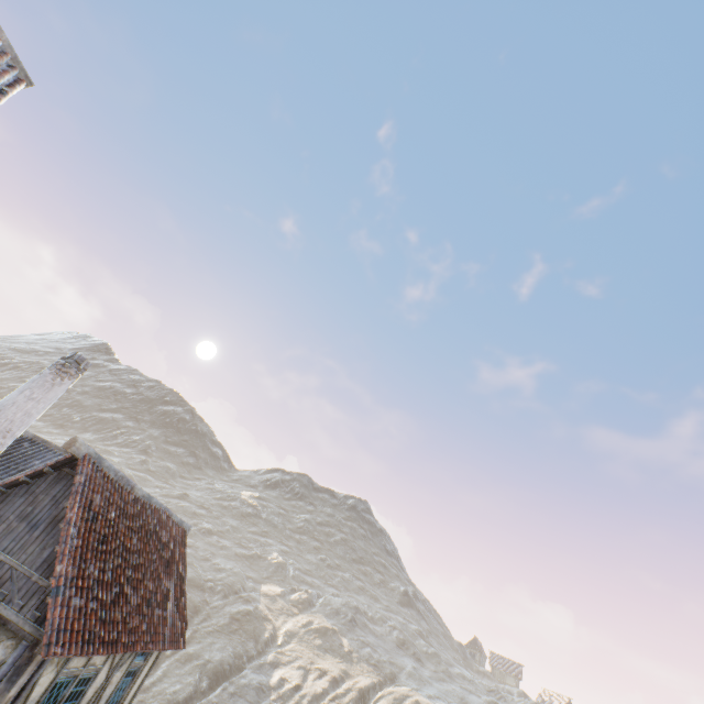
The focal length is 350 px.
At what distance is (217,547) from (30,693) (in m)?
58.2

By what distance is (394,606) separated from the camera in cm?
7325

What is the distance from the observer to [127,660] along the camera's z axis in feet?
30.6

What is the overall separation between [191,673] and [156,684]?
288cm

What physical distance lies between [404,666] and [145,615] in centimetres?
5348

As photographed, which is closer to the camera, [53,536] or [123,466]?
[53,536]

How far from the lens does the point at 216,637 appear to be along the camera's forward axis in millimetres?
35250

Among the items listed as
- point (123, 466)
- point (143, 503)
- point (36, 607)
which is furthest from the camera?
point (123, 466)

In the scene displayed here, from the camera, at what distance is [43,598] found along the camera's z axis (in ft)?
22.2

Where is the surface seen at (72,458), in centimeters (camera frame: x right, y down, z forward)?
(-660, 250, 830)

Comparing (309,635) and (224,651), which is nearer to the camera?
(224,651)

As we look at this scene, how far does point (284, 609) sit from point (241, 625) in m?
10.6

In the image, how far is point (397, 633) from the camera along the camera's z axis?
57.2 metres

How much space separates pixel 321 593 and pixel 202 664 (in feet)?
105

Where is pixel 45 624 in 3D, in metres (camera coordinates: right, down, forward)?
(-5.71, 5.07, 6.56)

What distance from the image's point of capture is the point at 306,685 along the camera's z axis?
112 ft

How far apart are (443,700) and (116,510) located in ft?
168

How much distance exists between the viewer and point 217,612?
39656 millimetres

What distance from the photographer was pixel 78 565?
745 cm

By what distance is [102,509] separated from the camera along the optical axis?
28.5ft

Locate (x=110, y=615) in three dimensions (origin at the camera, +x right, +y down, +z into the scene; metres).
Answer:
(-5.53, 6.03, 8.05)

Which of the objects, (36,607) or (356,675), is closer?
(36,607)

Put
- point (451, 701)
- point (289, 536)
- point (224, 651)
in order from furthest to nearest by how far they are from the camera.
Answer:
1. point (289, 536)
2. point (451, 701)
3. point (224, 651)
